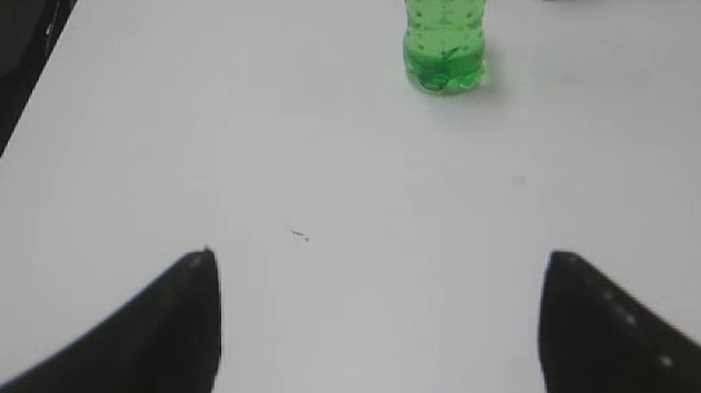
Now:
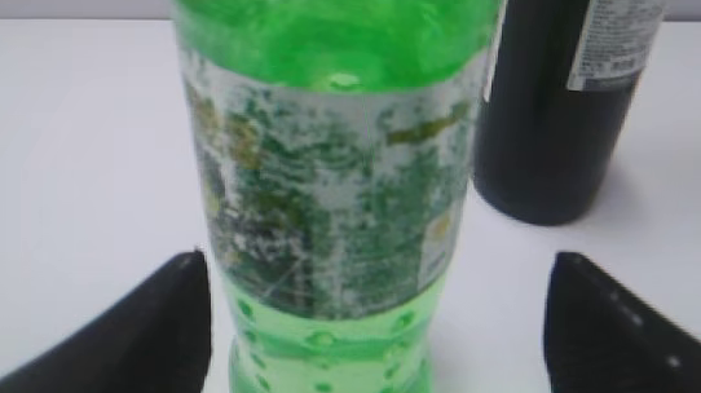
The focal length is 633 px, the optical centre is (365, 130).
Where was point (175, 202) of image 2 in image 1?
[363, 0]
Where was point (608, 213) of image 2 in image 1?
out of view
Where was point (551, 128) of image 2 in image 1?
out of view
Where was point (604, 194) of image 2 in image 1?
out of view
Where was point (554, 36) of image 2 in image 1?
out of view
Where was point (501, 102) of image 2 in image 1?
out of view
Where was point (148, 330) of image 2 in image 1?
on the gripper
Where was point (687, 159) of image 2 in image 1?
out of view
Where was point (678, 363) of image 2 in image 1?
on the gripper
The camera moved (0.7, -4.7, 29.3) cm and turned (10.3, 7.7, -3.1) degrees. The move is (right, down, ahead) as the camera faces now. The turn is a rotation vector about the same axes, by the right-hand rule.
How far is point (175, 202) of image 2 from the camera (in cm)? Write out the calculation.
Match in image 1: (363, 0)
Lens distortion: small
Corrected for the turn = (363, 0) rotated by (-10.3, -7.7, 3.1) degrees = (282, 113)
Disparity in x = 282 − 175 = 107 px
Pixels from centre = 282 − 365 = -83 px
Depth = (focal length × move right − pixels from centre × move ahead) ÷ disparity = (633 × 0.7 − (-83) × 29.3) ÷ 107 = (443.1 − (-2431.9)) ÷ 107 = 2875 ÷ 107 = 26.9 cm
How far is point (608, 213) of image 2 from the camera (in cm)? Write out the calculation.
Match in image 1: out of view, so can't triangulate
Estimated depth ≈ 28.5 cm
